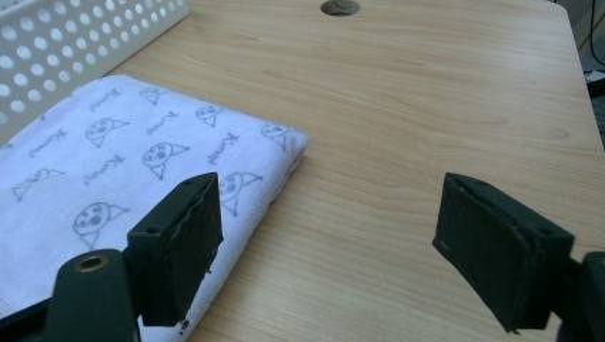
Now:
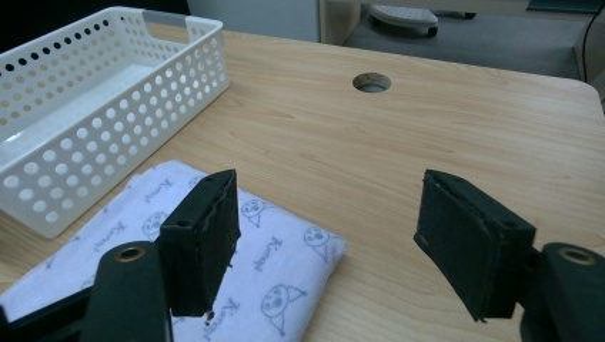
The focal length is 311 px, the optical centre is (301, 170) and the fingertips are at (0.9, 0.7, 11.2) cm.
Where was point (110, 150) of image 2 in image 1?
[48, 63]
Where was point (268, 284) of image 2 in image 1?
[223, 174]
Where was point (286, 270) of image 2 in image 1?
[242, 160]
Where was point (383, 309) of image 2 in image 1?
[346, 202]
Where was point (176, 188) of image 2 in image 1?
[125, 97]
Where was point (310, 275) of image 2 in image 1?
[266, 161]
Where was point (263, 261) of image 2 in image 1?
[217, 155]
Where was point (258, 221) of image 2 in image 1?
[214, 122]
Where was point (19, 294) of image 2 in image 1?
out of view
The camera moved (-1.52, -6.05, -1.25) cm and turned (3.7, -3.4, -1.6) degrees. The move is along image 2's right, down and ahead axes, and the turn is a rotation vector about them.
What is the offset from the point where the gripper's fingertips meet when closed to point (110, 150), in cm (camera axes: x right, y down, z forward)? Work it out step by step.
In image 1: (48, 63)
Lens distortion: small
Corrected for the turn = (48, 63) rotated by (-3.7, 3.4, 1.6) degrees = (84, 83)
Disparity in y = 83 − 150 = -67 px
Pixels from centre = 83 − 170 = -87 px
Depth = (focal length × move down − pixels from centre × move ahead) / disparity = (311 × (-6.05) − (-87) × (-1.25)) / (-67) = (-1881.55 − 108.75) / (-67) = -1990.3 / (-67) = 29.7 cm
Right of the camera ≈ -18.4 cm
Down from the camera ≈ -2.0 cm
From the fingertips = (right, down, depth) − fingertips = (-18.4, -2.0, 29.7) − (0.9, 0.7, 11.2) = (-19.3, -2.7, 18.5) cm
Between the fingers? no
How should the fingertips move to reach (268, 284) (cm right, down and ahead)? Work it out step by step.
In image 1: (223, 174)
Lens distortion: small
Corrected for the turn = (223, 174) rotated by (-3.7, 3.4, 1.6) degrees = (242, 192)
Disparity in y = 192 − 284 = -92 px
Pixels from centre = 192 − 170 = 22 px
Depth = (focal length × move down − pixels from centre × move ahead) / disparity = (311 × (-6.05) − 22 × (-1.25)) / (-92) = (-1881.55 − (-27.5)) / (-92) = -1854.05 / (-92) = 20.2 cm
Right of the camera = (x − centre x) × depth / focal length = (268 − 301) × 20.2 / 311 = -2.1 cm
Down from the camera = (y − centre y) × depth / focal length = (284 − 170) × 20.2 / 311 = 7.4 cm
From the fingertips = (right, down, depth) − fingertips = (-2.1, 7.4, 20.2) − (0.9, 0.7, 11.2) = (-3.0, 6.7, 9.0) cm
Between the fingers? no
